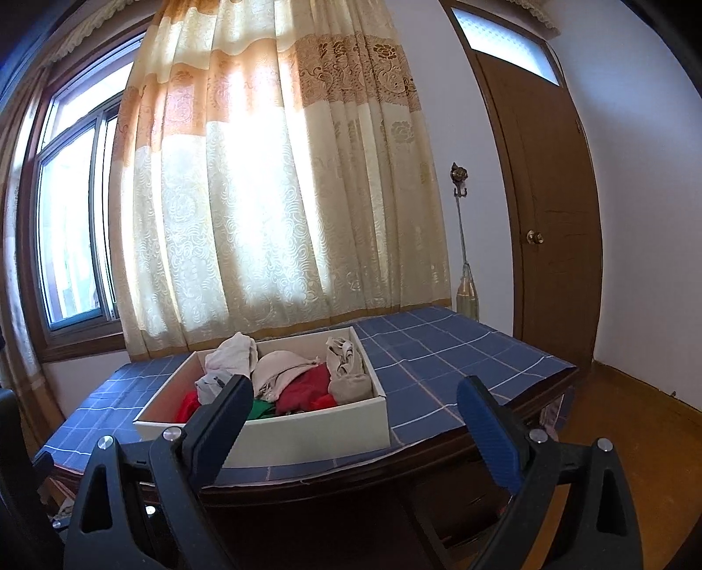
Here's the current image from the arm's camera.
Estimate the distance that separates the brown door at column 548, row 197 and the point at column 435, row 151.
roughly 0.644 metres

How much further from the lens than the drawer at column 316, row 432 is the brown door at column 548, row 197?
0.661 metres, approximately.

the camera and the point at column 299, row 164 more than 1 metre apart? (yes/no)
No

Please determine how far apart the drawer at column 316, row 432 and the point at column 491, row 120 are.
Straight line: 1.226 metres.

Does the camera see the point at column 435, row 151 from a shorter distance than the point at column 430, row 507? (yes/no)
No

